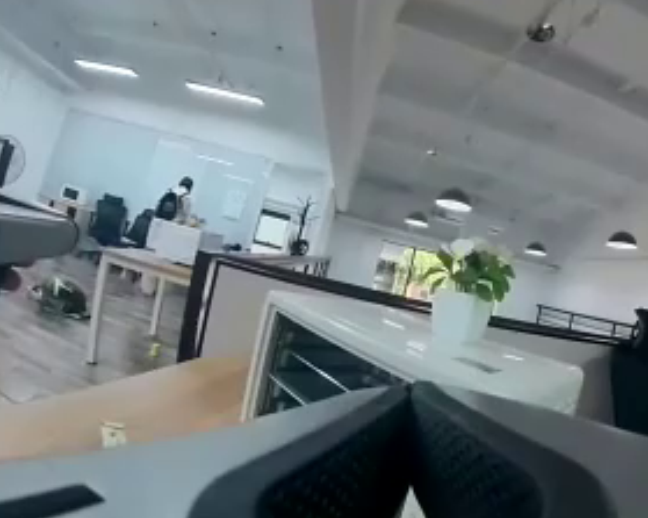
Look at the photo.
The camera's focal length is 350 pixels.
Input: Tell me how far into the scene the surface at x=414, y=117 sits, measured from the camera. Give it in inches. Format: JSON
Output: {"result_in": 203.3}
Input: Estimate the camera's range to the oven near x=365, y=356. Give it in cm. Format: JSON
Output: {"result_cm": 38.3}
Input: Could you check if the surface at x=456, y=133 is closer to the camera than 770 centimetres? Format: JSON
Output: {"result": true}
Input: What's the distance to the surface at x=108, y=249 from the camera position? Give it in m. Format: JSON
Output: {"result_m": 2.200}
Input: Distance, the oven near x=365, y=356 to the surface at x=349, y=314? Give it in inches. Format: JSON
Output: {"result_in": 5.2}
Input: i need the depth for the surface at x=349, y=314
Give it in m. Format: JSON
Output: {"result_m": 0.512}
